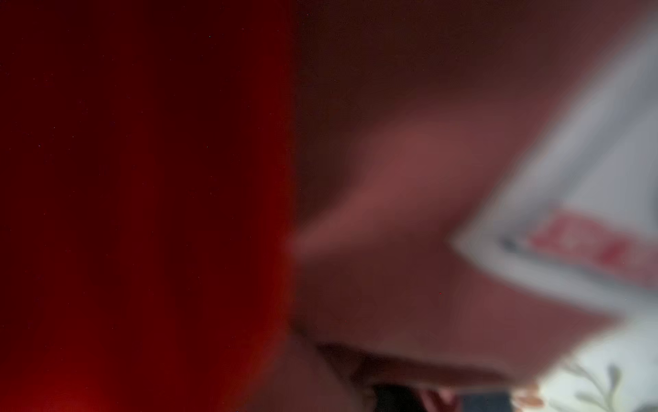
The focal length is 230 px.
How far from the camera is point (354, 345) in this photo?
77 millimetres

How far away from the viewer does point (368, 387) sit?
2.46 inches

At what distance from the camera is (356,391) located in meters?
0.080

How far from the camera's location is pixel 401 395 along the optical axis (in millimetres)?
110

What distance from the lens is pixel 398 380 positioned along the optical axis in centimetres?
6.5
